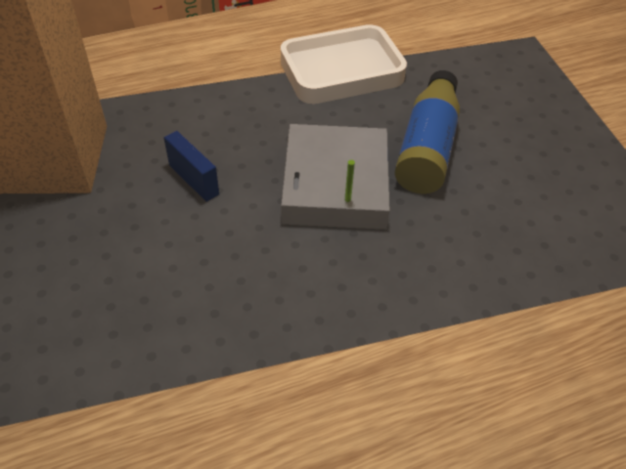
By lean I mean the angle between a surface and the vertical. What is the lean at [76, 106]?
About 0°

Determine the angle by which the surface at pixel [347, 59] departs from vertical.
About 90°

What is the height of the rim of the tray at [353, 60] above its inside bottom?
About 1.5 centimetres

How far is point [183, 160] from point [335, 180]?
About 14.2 centimetres

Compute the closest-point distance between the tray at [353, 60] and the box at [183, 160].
About 15.0 centimetres

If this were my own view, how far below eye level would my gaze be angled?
About 50°

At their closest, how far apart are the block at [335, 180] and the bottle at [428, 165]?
About 0.6 centimetres

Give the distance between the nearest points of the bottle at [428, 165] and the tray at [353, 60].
About 3.3 centimetres

